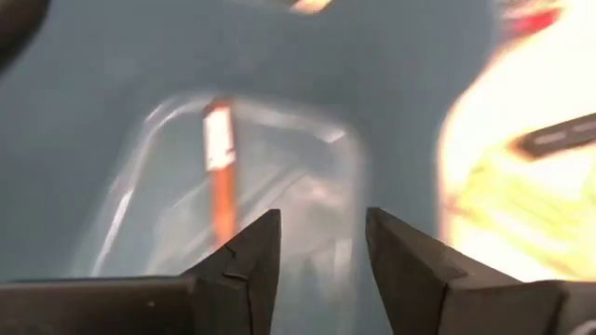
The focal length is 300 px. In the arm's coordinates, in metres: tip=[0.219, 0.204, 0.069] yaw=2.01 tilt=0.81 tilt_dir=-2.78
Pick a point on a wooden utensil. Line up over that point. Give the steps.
Wooden utensil: at (221, 177)
Going straight down, the gripper lands at: (306, 260)
Offset right in the image: about -0.055 m
Offset up in the image: about 0.051 m
Image right, in the arm's axes = (cos(yaw), sin(yaw)) = (cos(2.01), sin(2.01)) = (-0.425, 0.905)
Image up, in the arm's axes = (-sin(yaw), cos(yaw)) = (-0.905, -0.425)
Move = offset right * image right + offset up * image up = -0.055 * (-0.425, 0.905) + 0.051 * (-0.905, -0.425) = (-0.023, -0.071) m
Target = tip + move = (0.219, 0.204) + (-0.023, -0.071) = (0.196, 0.133) m
Length of the move = sqrt((-0.023)^2 + (-0.071)^2) = 0.075 m
Lined up before the move (within 0.02 m)? 0.075 >= 0.02, so no
